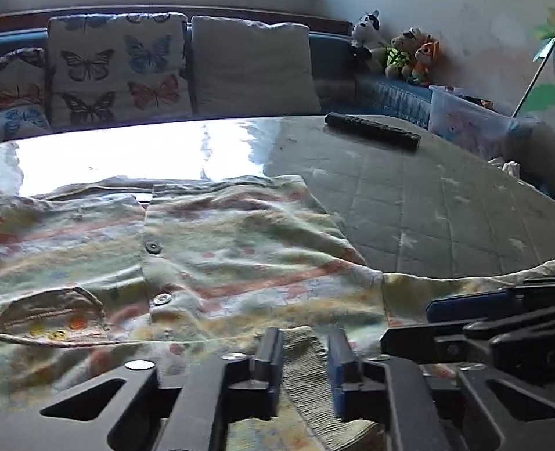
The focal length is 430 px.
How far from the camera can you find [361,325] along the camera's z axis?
0.282 meters

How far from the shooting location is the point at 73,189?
419 millimetres

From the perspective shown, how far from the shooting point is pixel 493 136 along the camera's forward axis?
1.486m

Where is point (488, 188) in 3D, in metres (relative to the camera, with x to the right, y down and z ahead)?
(0.302, -0.054, 0.567)

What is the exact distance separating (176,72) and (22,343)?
1.690 meters

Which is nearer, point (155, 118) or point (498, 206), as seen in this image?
point (498, 206)

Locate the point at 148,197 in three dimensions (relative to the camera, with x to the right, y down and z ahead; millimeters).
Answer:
(-131, -29, 424)

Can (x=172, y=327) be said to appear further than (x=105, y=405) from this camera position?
Yes

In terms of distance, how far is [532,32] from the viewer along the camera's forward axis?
1.463 m

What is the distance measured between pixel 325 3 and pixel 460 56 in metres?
1.219

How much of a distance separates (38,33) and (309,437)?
1.895m

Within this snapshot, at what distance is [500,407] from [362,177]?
47.2 cm

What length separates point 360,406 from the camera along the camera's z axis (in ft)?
0.310

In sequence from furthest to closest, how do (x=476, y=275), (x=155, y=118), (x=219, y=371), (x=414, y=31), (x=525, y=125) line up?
(x=414, y=31)
(x=155, y=118)
(x=525, y=125)
(x=476, y=275)
(x=219, y=371)

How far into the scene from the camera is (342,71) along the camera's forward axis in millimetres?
2174

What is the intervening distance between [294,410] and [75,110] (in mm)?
1664

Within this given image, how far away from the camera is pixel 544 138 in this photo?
1.517 m

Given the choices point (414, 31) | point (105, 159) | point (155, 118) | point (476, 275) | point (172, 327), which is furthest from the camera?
point (414, 31)

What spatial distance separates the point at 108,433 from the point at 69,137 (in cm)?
56.8

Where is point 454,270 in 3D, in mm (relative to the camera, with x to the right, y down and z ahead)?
(160, 41, 369)

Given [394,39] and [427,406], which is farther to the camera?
[394,39]

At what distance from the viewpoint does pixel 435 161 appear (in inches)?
24.76

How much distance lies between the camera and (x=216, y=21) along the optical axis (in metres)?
1.775
